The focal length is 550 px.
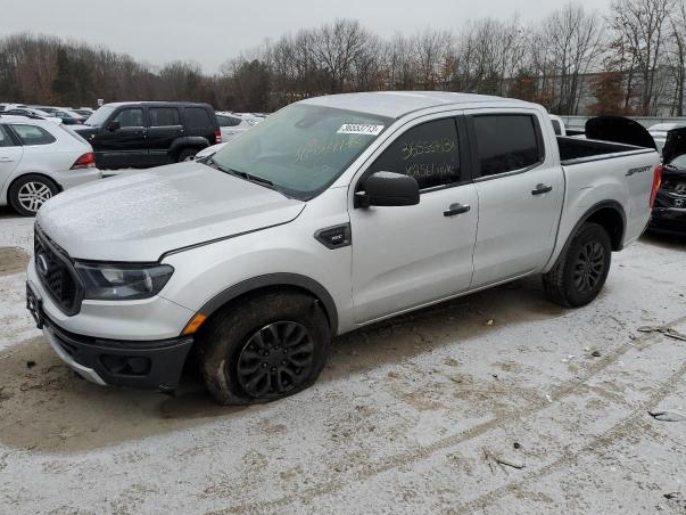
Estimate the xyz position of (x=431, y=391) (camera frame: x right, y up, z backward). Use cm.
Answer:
(57, -86, -350)

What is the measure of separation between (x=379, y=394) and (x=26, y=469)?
1.94 m

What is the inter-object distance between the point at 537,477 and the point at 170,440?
191 centimetres

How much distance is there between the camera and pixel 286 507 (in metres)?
2.48

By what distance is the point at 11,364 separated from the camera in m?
3.64

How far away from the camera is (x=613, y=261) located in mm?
6604

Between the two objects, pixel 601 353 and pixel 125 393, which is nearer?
pixel 125 393

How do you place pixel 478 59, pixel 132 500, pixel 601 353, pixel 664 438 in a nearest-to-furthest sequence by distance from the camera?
pixel 132 500 → pixel 664 438 → pixel 601 353 → pixel 478 59

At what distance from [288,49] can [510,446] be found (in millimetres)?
70373

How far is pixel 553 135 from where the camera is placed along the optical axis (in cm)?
442

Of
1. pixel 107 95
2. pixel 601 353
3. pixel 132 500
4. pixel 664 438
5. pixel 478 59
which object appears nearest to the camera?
pixel 132 500

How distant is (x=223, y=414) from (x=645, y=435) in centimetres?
240

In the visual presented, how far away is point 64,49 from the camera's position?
65862 millimetres

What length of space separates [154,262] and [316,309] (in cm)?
99

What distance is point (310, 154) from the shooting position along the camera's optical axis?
11.8 ft

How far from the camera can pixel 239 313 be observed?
292cm

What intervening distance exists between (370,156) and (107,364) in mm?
1884

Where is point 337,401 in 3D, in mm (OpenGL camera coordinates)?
(-35, -880, -3342)

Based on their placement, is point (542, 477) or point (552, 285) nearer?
point (542, 477)

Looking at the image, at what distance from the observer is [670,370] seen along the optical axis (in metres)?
3.85

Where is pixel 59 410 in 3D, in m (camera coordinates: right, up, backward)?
(-1.63, -0.88, -3.14)

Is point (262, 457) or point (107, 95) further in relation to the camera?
point (107, 95)

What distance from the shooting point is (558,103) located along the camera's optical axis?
2261 inches
